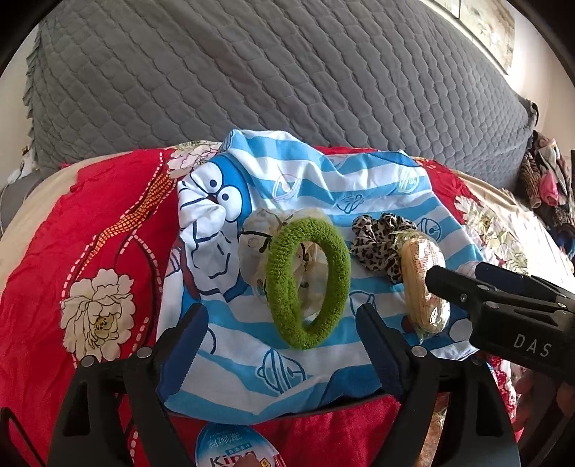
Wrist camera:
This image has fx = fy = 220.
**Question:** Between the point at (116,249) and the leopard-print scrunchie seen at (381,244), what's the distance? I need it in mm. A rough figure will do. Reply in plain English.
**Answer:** About 254 mm.

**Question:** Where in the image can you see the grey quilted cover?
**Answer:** (270,72)

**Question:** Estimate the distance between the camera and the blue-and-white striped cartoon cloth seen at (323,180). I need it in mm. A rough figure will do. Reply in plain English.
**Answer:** Around 228 mm.

